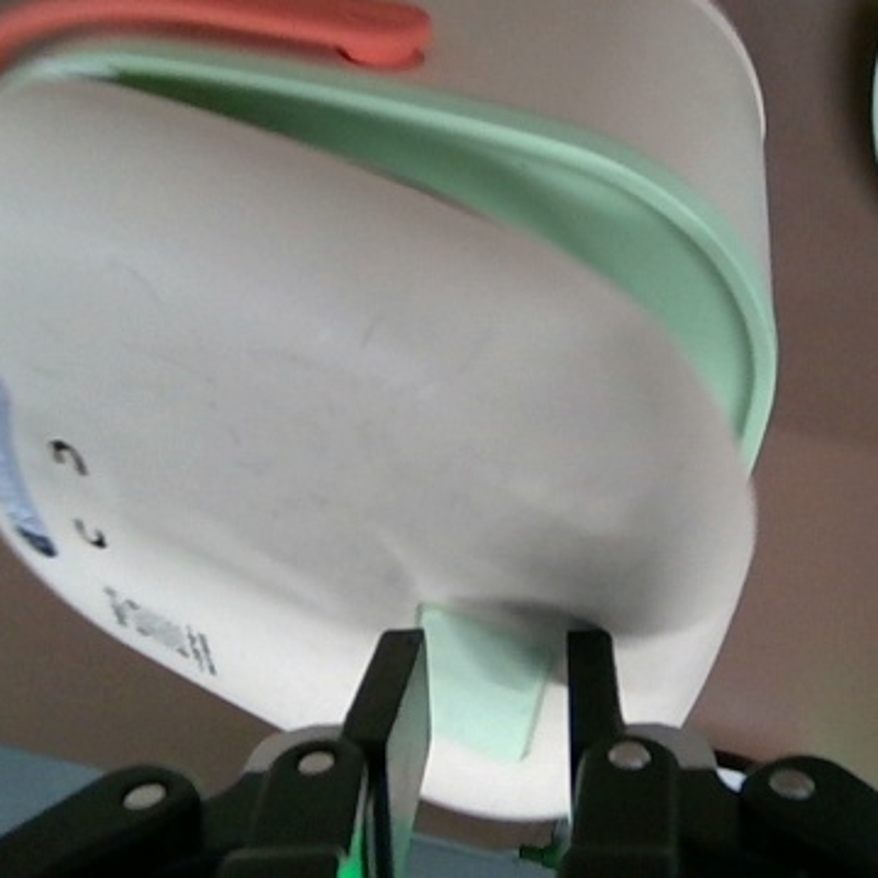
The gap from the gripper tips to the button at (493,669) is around 0.3 inches.
